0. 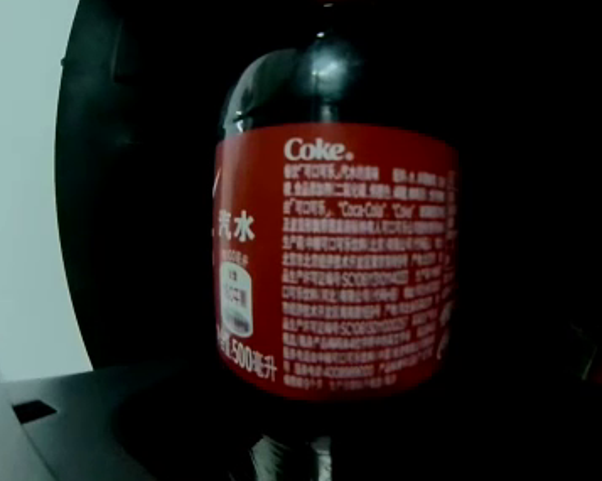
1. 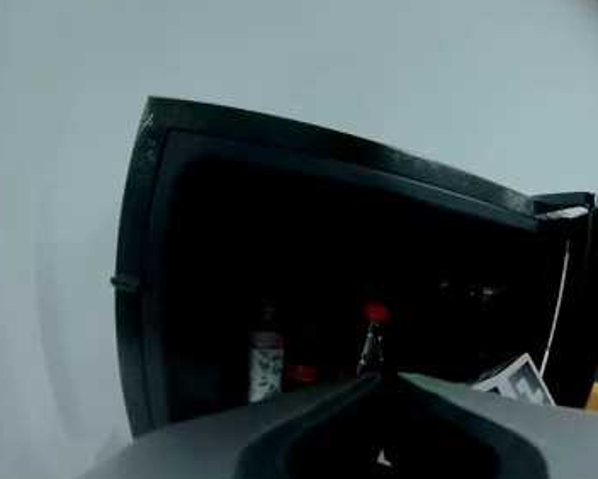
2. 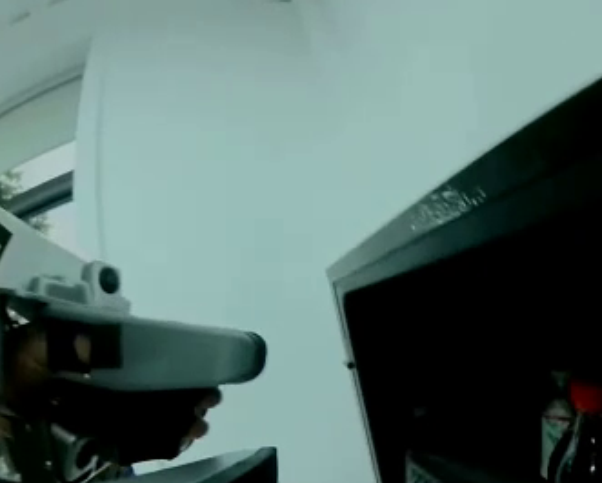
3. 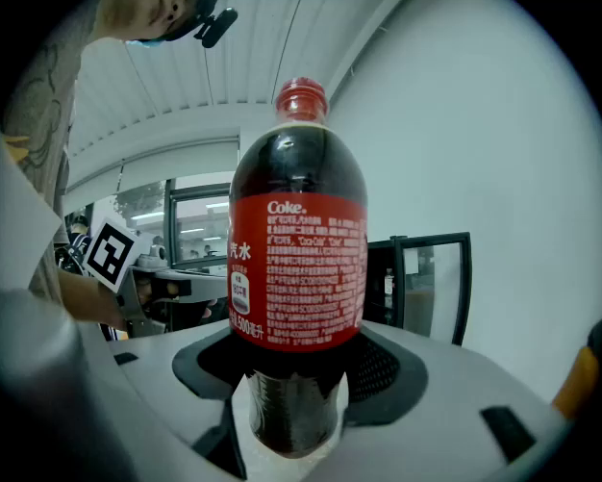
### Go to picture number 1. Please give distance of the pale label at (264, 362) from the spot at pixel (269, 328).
57 millimeters

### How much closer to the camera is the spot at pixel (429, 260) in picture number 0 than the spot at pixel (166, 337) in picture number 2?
32 millimeters

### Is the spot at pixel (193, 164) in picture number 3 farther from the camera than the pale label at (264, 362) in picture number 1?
yes

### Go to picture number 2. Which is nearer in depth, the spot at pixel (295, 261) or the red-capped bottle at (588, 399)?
the red-capped bottle at (588, 399)

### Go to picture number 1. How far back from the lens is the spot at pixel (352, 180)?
158 millimeters

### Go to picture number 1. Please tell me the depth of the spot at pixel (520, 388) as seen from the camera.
124 millimeters

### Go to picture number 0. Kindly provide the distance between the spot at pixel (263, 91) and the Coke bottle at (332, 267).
60 millimeters

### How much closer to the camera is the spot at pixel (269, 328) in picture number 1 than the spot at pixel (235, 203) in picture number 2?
482 millimeters

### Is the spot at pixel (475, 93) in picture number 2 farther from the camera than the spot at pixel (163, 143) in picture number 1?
yes

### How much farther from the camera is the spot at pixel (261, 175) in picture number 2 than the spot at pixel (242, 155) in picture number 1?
785 millimeters

